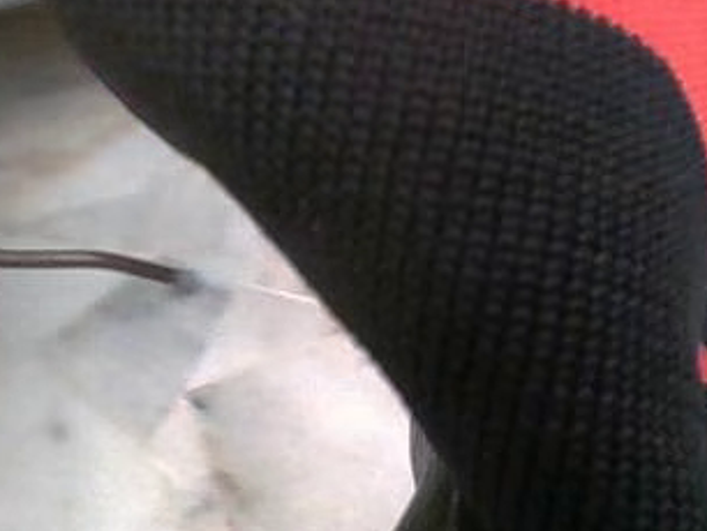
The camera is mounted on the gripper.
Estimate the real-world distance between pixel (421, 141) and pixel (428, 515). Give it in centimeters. Roughly 3.0cm
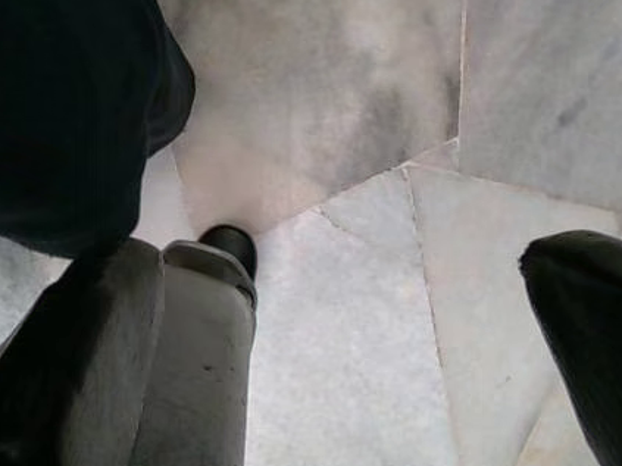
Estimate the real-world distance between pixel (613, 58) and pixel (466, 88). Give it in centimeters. Roughly 15.4cm
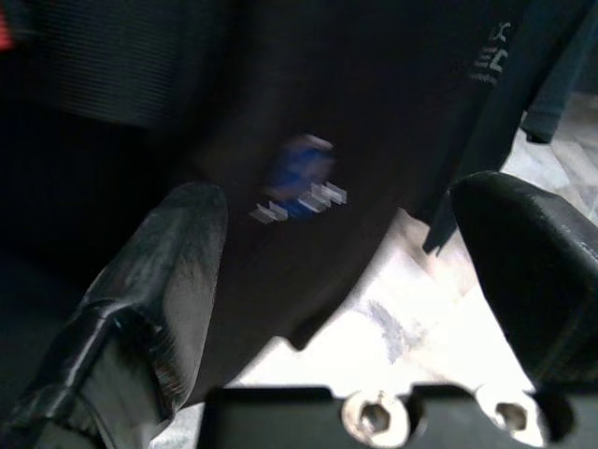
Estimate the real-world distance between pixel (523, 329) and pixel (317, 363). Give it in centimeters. Roughly 78.6cm
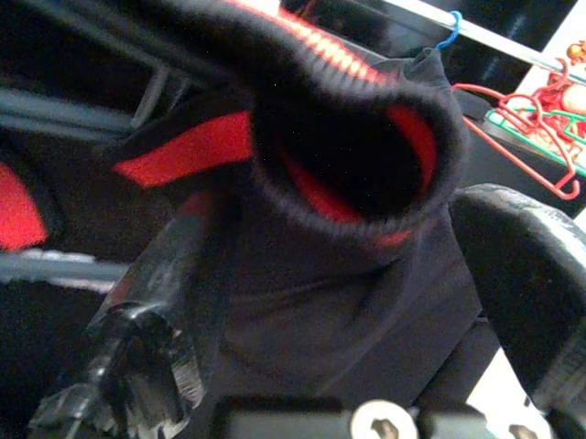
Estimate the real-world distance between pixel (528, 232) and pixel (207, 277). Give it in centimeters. Roughly 6.2cm
